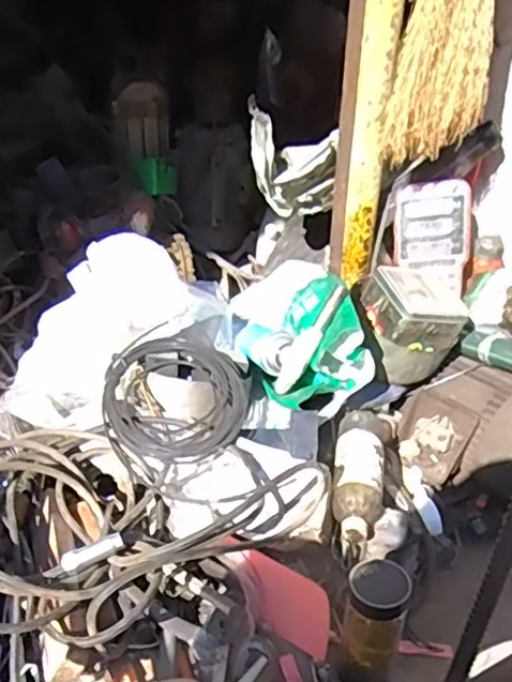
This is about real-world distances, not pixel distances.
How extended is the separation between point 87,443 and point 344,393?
14.48 inches

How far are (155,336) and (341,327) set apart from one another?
0.267 meters

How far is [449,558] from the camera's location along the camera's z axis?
93.2cm

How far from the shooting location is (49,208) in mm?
1376

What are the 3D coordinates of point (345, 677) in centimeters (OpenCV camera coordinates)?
(11.1, 41.2, 75.4)

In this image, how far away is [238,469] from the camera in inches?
33.09

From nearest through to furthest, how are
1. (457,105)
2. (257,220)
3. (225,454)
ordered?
(225,454), (457,105), (257,220)

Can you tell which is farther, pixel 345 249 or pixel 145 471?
pixel 345 249

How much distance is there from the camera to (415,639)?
32.29 inches

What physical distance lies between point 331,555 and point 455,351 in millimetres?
400

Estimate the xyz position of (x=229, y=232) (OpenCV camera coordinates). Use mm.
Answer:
(-79, -290, 1883)

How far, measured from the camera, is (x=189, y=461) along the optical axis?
83.4 centimetres

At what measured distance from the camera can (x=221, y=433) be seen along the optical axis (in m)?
0.839

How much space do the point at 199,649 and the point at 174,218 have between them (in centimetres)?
122.4

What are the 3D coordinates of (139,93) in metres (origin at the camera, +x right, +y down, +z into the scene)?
(-0.307, -0.625, 1.785)

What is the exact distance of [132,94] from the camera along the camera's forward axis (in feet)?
5.823

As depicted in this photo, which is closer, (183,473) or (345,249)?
(183,473)

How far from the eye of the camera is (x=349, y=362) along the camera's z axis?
0.942m

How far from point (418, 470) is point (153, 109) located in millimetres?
1252

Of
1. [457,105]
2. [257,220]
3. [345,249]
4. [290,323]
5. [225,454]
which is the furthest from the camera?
[257,220]

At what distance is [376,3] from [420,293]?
387 mm

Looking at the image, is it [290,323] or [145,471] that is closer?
[145,471]

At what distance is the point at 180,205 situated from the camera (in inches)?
72.79
